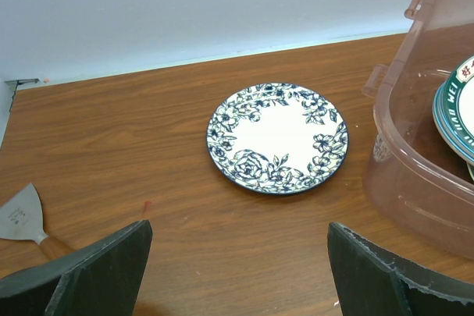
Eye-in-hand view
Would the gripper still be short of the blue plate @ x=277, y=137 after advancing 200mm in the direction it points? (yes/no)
yes

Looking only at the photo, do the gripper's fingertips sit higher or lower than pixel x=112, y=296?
higher

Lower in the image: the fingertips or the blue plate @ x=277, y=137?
the fingertips

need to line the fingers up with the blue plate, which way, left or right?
right

